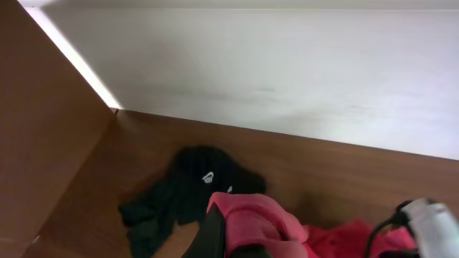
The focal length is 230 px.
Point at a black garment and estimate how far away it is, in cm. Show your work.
Pixel: (204, 173)
Edges: (126, 226), (235, 163)
Size in the image = sqrt((235 - 126)^2 + (226 - 163)^2) = 126 px
Actual size: about 29.3 cm
Distance = focal length * actual size / size in the image = 230 * 29.3 / 126 = 53.5 cm
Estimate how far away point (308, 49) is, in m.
0.414
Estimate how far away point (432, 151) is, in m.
0.550
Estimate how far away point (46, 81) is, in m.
0.556
